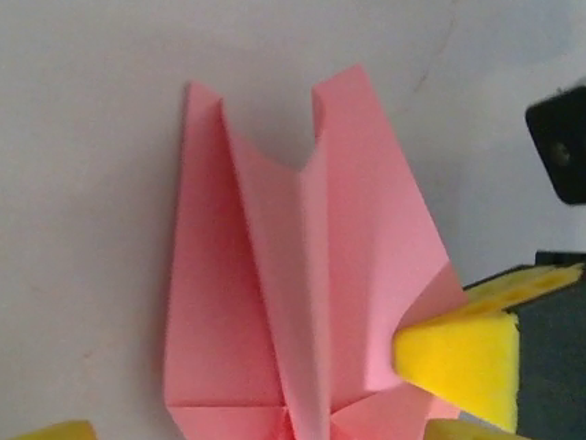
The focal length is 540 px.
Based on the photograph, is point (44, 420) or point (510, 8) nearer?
point (44, 420)

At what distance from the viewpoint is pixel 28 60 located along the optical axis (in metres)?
0.133

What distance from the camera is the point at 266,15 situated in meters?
0.196

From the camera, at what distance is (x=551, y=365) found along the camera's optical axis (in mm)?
157

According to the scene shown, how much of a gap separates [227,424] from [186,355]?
24mm

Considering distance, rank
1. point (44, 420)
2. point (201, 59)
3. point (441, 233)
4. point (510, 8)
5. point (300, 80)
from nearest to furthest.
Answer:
point (44, 420) → point (201, 59) → point (300, 80) → point (441, 233) → point (510, 8)

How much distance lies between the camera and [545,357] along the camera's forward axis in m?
0.157

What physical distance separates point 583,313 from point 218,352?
10.7 cm

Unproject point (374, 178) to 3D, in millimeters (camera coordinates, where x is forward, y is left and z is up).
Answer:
(174, -25, 13)

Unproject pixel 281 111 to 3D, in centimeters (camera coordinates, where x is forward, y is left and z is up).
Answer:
(19.8, 0.5, 3.9)

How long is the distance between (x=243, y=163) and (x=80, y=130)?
2.09 inches

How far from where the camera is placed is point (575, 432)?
158 millimetres

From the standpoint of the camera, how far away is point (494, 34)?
13.00 inches

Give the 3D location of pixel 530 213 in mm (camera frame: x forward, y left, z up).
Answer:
(352, -149, 4)

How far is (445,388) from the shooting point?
163 millimetres

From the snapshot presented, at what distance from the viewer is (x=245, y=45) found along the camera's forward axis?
188 mm

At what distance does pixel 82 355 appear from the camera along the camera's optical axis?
138 millimetres

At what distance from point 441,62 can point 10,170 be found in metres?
0.222

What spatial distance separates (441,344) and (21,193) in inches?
4.96

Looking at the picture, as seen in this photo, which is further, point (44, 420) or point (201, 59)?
point (201, 59)

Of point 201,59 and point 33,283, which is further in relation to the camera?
point 201,59

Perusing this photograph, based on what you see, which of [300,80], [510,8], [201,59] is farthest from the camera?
[510,8]

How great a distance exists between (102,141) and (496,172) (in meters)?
0.243
